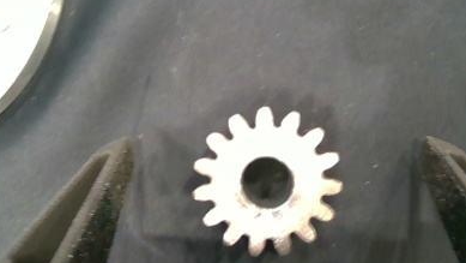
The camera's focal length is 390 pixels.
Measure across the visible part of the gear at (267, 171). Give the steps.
Actual size ≈ 3.7 cm
Endpoints: (267, 107), (267, 239)
Apparent size = 239 - 107 = 132 px
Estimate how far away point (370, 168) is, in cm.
13.2
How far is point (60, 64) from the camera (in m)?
0.135
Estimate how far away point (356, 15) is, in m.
0.128
